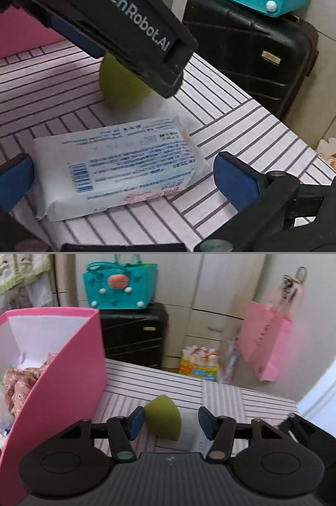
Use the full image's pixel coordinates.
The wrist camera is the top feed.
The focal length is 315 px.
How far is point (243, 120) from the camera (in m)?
0.218
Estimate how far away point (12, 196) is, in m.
0.104
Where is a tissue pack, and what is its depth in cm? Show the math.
Position in the image: (122, 163)
Endpoints: (109, 125), (124, 205)
Size in pixels = sqrt((124 - 109)**2 + (205 - 125)**2) = 81 px
Physical size ~ 4.3 cm
Depth = focal length * physical size / size in pixels = 315 * 4.3 / 81 = 16.7 cm
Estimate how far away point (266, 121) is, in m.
0.220
